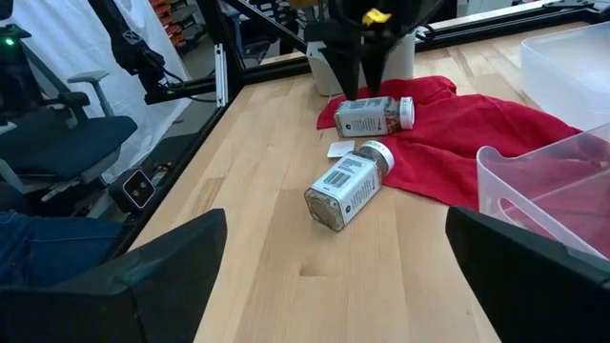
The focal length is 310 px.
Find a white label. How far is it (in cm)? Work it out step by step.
Position in the image: (348, 182)
Edge pixels: (333, 165), (367, 201)
Apparent span = sqrt((367 - 333)**2 + (201 - 165)**2) = 50 px
Real span ~ 5.3 cm
Distance = focal length * real span / apparent span = 310 * 5.3 / 50 = 32.9 cm
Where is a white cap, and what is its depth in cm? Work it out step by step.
Position in the image: (405, 109)
Edge pixels: (406, 97), (406, 128)
Apparent span = 128 - 97 = 31 px
Real span ~ 4.2 cm
Distance = focal length * real span / apparent span = 310 * 4.2 / 31 = 42.0 cm
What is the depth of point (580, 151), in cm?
28.0
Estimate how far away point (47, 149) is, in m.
1.669
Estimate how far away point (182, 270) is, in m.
0.081
